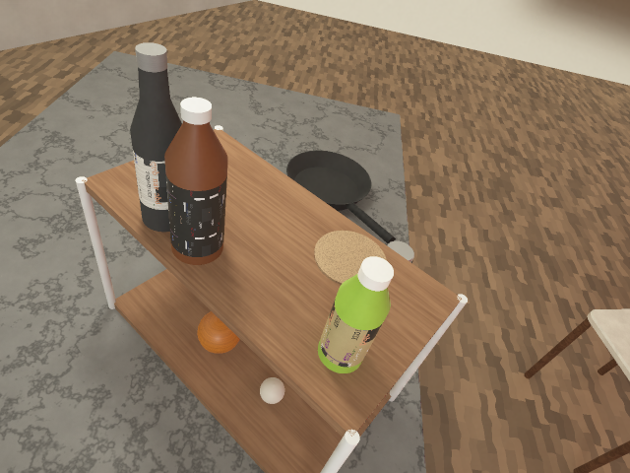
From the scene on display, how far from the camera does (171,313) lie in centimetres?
81.2

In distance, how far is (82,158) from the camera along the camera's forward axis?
1.10 metres

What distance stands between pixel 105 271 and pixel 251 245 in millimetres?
329

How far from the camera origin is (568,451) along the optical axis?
1645 millimetres

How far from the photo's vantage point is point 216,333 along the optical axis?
0.73 m

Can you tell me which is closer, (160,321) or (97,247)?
(97,247)

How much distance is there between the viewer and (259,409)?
717 millimetres

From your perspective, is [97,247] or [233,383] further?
[233,383]

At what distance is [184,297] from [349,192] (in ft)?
1.86

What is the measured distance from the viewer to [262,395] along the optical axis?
0.71 meters

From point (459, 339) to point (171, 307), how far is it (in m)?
1.47

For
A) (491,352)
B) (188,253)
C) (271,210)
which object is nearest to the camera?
(188,253)

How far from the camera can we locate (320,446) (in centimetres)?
69.4

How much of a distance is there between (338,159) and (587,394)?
1536 millimetres

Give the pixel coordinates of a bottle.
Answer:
(196, 186)

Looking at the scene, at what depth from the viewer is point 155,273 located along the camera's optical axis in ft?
2.92

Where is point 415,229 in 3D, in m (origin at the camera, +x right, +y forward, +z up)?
(0.567, 2.403, 0.042)

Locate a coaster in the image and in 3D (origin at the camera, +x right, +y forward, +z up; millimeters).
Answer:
(344, 254), at (40, 590, -25)

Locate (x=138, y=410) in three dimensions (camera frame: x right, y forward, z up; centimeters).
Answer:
(-29.2, 69.3, -28.7)
